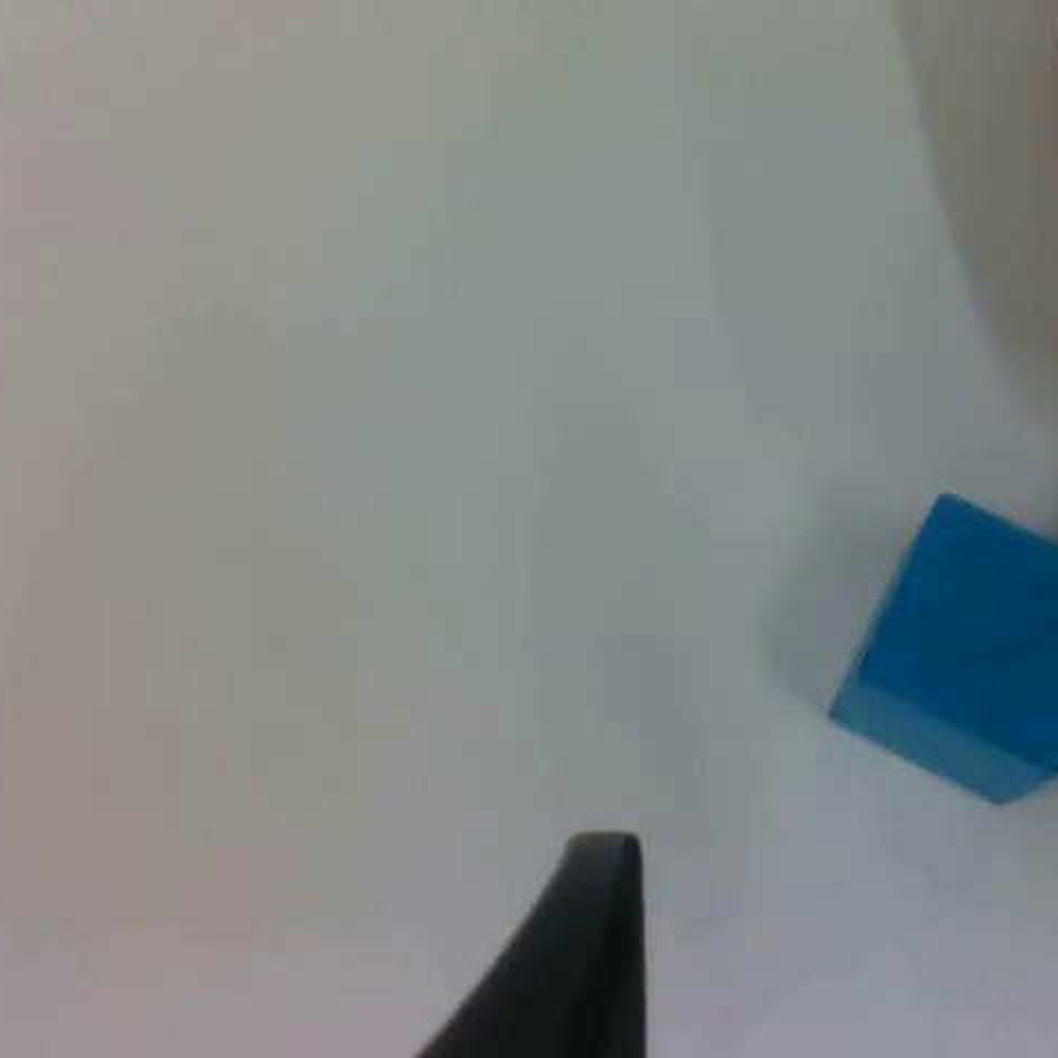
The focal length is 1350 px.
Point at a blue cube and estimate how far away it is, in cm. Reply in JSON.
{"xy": [979, 666], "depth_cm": 29.4}
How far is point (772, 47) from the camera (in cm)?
40.4
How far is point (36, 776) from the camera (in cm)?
32.8
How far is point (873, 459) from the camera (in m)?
0.362
